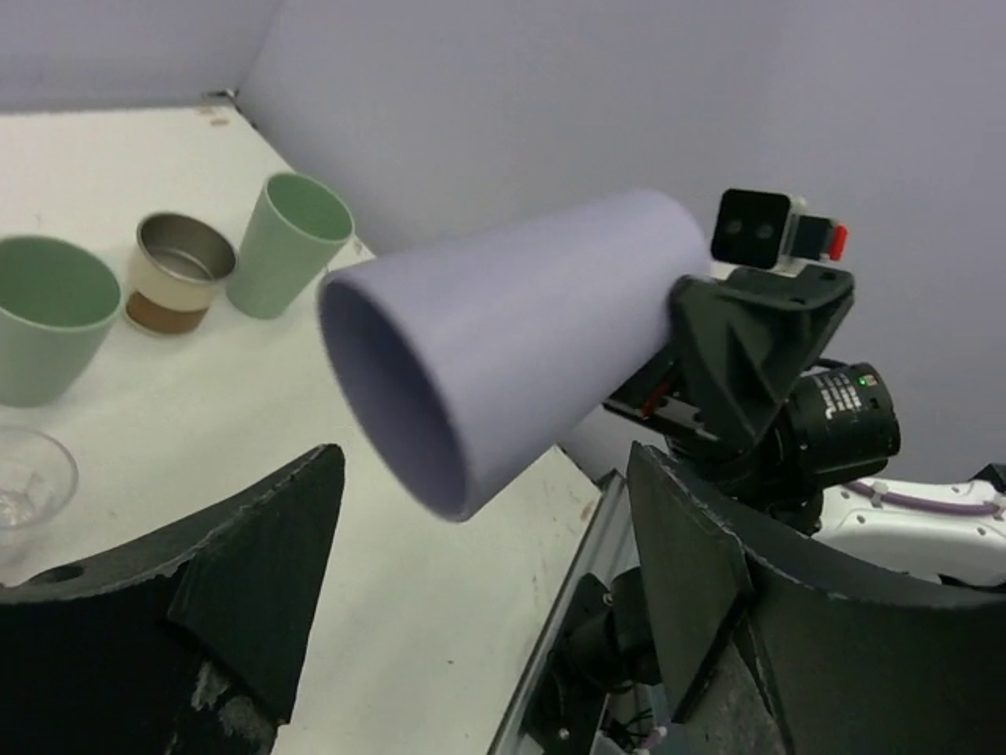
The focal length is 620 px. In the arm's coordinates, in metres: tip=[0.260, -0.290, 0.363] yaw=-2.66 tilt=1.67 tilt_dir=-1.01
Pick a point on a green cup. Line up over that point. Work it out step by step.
Green cup: pixel (60, 294)
Going straight down, the gripper lands: below the image
Gap right in the image ≈ -0.168 m
Gap up in the image ≈ 0.261 m
Image right, in the arm's axes = (cos(yaw), sin(yaw)) = (cos(-2.66), sin(-2.66)) = (-0.886, -0.463)
Image up, in the arm's axes = (-sin(yaw), cos(yaw)) = (0.463, -0.886)
Move = gap right × image right + gap up × image up = -0.168 × (-0.886, -0.463) + 0.261 × (0.463, -0.886) = (0.270, -0.153) m
Target = tip + move = (0.260, -0.290) + (0.270, -0.153) = (0.530, -0.443) m
Distance to move = √(0.270² + (-0.153)²) = 0.310 m
Lined up already (within 0.02 m)? 0.310 ≥ 0.02, so no
